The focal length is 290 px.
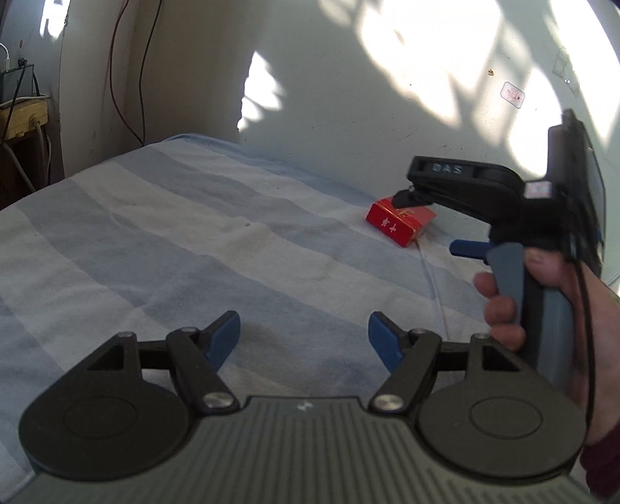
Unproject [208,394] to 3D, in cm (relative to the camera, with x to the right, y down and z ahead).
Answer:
(-2.3, 3.6, 6.2)

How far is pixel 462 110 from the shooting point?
290 millimetres

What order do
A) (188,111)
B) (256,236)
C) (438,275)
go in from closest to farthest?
(256,236), (438,275), (188,111)

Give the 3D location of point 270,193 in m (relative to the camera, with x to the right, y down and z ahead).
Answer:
(-0.034, -0.058, 0.300)

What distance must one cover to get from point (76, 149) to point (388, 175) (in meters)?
0.49

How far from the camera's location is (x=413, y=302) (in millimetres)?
222

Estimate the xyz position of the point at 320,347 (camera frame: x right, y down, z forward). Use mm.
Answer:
(11, 59, 166)

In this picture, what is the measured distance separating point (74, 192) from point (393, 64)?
1.232 ft

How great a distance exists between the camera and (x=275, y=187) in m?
0.32

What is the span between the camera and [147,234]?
19.8cm

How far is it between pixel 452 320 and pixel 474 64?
298 mm

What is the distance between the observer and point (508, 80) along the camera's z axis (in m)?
0.24

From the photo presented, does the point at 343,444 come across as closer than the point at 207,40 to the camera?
Yes

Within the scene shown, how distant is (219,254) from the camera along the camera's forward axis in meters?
0.20

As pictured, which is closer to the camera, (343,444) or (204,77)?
(343,444)

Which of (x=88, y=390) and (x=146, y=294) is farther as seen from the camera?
(x=146, y=294)

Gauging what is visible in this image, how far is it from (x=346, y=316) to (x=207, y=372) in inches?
5.23

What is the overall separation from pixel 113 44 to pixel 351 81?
0.38m

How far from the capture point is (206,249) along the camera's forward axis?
20.5 centimetres

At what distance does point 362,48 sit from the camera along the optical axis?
0.943 feet

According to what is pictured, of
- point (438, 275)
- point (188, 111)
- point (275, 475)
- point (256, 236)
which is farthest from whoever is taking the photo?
point (188, 111)

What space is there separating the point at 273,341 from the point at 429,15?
381 millimetres

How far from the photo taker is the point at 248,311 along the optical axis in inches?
6.80
